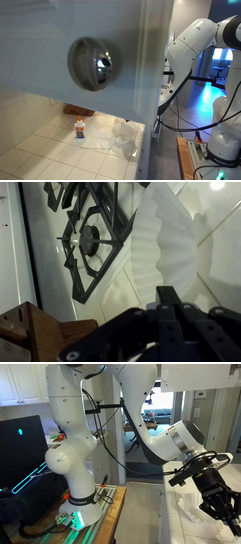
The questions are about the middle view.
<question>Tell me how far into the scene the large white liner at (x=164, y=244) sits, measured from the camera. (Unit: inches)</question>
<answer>About 7.8 inches.</answer>
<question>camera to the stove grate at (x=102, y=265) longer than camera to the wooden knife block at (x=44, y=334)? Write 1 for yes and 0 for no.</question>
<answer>1</answer>
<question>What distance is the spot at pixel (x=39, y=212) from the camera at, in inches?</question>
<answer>About 29.9 inches.</answer>
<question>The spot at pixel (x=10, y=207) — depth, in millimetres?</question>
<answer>About 645 millimetres.</answer>
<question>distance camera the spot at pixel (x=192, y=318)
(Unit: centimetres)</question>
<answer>About 10.8 centimetres.</answer>
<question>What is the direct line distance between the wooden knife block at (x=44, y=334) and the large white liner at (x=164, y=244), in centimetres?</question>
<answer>About 23.1 centimetres.</answer>
